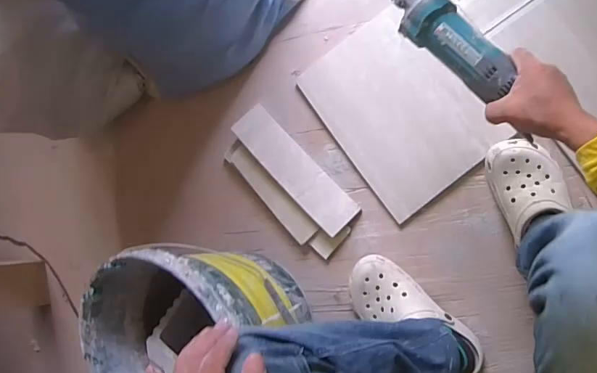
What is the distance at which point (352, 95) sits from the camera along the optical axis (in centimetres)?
79.2

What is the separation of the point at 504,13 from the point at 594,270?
0.594 m

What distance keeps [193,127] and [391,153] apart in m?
0.425

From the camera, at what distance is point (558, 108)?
414 millimetres

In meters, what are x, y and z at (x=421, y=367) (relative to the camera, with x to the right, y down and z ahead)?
(0.151, 0.250, 0.563)

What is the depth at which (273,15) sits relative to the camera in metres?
0.821

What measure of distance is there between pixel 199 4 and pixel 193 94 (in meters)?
0.290

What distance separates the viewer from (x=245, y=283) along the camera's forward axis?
25.98 inches

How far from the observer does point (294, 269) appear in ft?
2.733

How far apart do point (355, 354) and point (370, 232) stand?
0.324m

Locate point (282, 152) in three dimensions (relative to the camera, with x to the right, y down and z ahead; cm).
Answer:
(-3.0, -6.2, 83.2)

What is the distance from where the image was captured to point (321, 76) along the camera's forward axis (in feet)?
2.694

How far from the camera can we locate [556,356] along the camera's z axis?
0.280 metres

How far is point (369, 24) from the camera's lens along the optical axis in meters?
0.791

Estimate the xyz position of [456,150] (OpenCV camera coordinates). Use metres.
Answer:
(0.265, -0.059, 0.722)

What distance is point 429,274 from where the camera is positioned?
740mm
